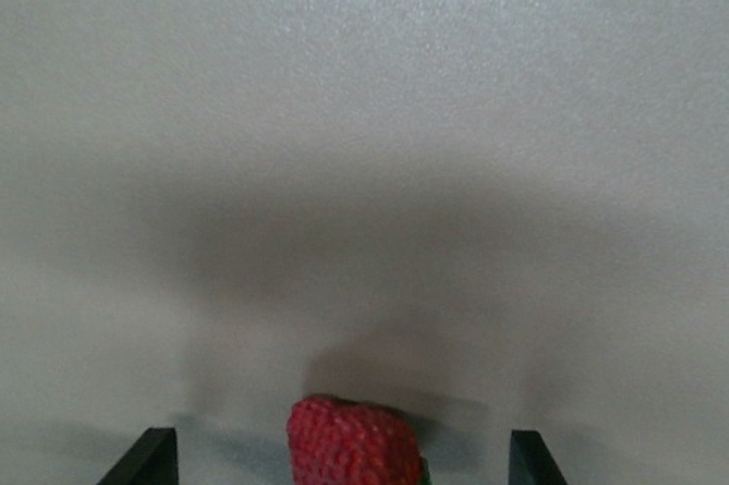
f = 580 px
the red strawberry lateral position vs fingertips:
0.4 centimetres to the right
